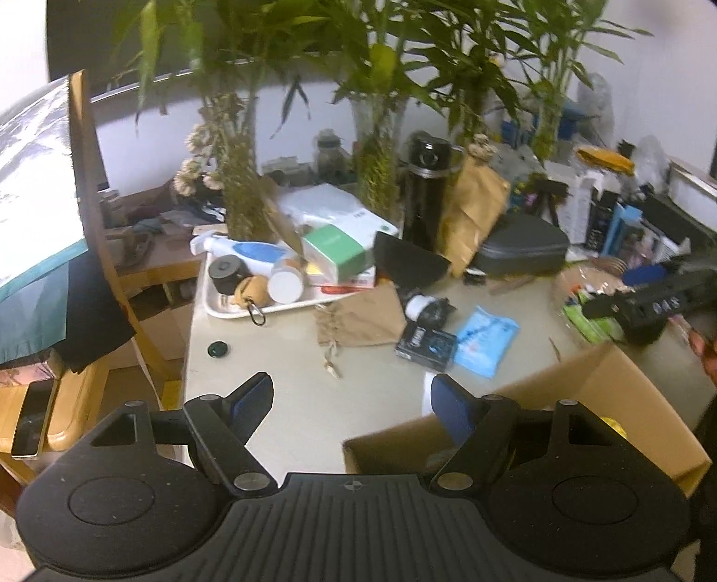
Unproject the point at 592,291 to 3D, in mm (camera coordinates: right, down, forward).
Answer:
(459, -3, 559)

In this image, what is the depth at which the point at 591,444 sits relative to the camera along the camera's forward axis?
0.067 metres

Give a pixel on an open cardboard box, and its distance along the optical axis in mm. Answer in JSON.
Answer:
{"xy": [600, 386], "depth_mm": 263}

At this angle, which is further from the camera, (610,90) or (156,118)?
(610,90)

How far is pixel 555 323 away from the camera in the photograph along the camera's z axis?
1.701 feet

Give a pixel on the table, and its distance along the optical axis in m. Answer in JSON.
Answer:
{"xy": [286, 362], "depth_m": 0.452}

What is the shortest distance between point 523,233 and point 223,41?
611 millimetres

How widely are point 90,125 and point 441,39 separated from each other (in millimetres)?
745

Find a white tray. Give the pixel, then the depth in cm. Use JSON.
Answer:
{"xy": [226, 307], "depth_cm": 52.7}

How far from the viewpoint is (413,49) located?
548mm

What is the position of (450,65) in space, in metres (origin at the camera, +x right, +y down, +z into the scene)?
(0.188, -0.456, 0.568)

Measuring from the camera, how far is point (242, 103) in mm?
479

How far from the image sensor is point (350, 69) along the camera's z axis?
1.689ft

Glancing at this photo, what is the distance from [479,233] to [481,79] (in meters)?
0.318

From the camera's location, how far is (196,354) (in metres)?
0.455

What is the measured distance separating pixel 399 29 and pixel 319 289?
1.512 ft

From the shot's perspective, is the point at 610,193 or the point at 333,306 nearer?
the point at 333,306

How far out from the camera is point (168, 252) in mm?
807

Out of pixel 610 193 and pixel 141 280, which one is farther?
pixel 141 280

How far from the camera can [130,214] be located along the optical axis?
0.914 m
